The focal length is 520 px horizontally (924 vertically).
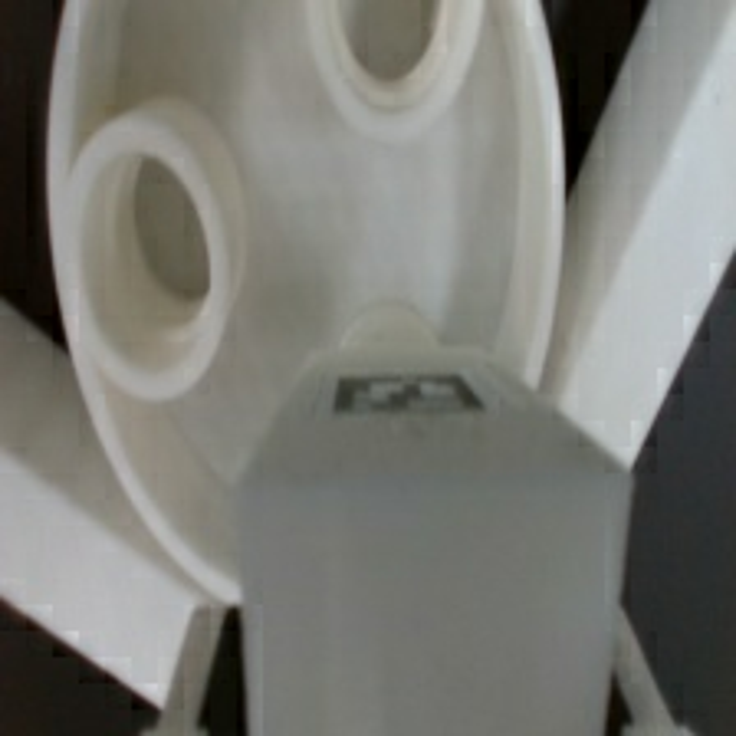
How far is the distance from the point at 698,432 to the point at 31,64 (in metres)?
0.18

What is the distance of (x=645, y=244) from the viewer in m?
0.11

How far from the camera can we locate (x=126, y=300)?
118 mm

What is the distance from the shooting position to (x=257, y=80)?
0.12 m

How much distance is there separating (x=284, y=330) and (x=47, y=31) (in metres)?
0.07

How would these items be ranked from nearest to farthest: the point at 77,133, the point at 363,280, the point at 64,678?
the point at 77,133
the point at 363,280
the point at 64,678

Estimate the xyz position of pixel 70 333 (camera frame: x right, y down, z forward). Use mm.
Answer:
(-63, -3, 109)

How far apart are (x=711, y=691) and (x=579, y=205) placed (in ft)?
0.37

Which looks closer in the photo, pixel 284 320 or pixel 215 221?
pixel 215 221

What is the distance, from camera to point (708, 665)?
0.17 m

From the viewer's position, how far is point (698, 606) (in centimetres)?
16.4

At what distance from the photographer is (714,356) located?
14.6 cm

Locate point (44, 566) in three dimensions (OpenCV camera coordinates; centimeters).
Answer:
(-7.4, 2.6, 11.7)

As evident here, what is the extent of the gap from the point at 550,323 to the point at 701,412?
0.07 metres

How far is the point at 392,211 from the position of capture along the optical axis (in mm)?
126

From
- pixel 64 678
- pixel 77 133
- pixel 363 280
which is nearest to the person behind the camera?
pixel 77 133

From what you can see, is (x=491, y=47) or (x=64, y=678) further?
(x=64, y=678)

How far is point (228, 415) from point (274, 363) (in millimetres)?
15

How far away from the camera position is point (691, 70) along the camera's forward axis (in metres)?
0.10

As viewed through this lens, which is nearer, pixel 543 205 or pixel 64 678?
pixel 543 205

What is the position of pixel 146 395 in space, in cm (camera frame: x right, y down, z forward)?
(-4.9, 0.4, 11.2)

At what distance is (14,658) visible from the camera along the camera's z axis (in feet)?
0.51
